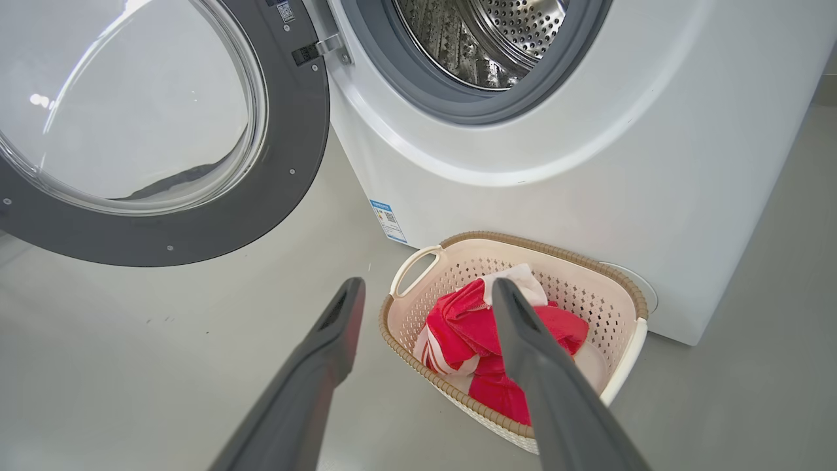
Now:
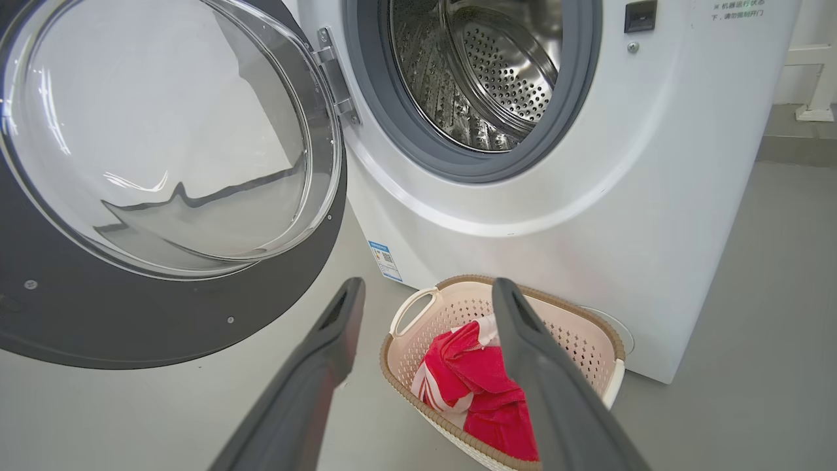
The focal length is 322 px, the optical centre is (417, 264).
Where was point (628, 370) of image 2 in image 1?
[650, 331]
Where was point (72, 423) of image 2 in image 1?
[87, 389]
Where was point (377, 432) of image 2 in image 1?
[381, 395]
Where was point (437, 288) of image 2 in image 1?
[441, 246]
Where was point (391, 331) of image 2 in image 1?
[391, 292]
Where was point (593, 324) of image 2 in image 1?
[612, 281]
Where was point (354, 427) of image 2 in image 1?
[357, 390]
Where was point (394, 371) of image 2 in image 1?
[396, 334]
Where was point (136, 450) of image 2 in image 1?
[148, 413]
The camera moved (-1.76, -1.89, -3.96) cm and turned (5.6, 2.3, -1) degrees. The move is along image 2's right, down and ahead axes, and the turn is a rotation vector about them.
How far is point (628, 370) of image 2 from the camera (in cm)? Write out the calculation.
Same point in image 1: (650, 331)
Lens distortion: small
Corrected for the turn = (650, 331) rotated by (-5.6, -2.3, 1) degrees = (635, 366)
Shift in x = 635 - 628 = 7 px, too small to triangulate
Estimated depth: about 50.7 cm
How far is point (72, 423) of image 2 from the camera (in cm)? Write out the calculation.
Same point in image 1: (87, 389)
Lens distortion: too large to triangulate
Estimated depth: about 75.8 cm
